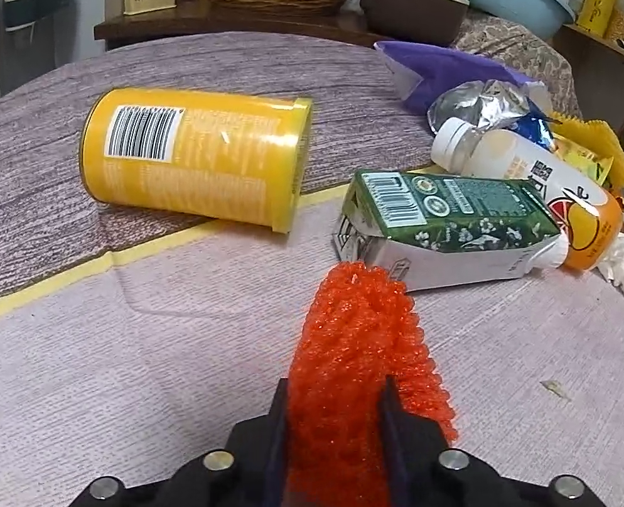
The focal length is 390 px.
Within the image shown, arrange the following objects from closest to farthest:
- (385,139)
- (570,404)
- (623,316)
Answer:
1. (570,404)
2. (623,316)
3. (385,139)

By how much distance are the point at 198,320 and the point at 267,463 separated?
0.097m

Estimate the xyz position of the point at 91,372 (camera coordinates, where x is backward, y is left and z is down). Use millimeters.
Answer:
(-134, 91, 46)

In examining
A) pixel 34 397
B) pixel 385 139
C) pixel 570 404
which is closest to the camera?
pixel 34 397

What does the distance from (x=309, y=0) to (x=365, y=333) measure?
848mm

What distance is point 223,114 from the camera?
6.49 inches

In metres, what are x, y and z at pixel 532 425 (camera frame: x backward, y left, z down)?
(-0.143, -0.101, 0.077)

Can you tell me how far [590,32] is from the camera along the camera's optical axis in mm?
806

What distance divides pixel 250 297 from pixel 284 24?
2.385 feet

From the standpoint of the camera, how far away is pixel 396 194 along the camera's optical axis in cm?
16.1

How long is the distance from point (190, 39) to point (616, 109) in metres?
1.216

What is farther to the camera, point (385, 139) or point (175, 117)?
point (385, 139)

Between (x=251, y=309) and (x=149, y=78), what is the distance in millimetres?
323

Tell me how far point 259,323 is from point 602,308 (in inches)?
8.92

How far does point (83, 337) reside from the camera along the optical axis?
0.144 meters

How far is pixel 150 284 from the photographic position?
6.73 inches

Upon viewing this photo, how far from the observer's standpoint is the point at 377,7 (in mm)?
682

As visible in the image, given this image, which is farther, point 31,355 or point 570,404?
point 570,404

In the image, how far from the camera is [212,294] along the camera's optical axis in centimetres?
17.3

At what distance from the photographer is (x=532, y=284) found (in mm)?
212

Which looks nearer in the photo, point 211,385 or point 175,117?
point 211,385

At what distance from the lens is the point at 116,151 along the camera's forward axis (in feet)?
0.538

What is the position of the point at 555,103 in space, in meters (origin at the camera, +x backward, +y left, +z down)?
(-0.776, -0.599, -0.395)
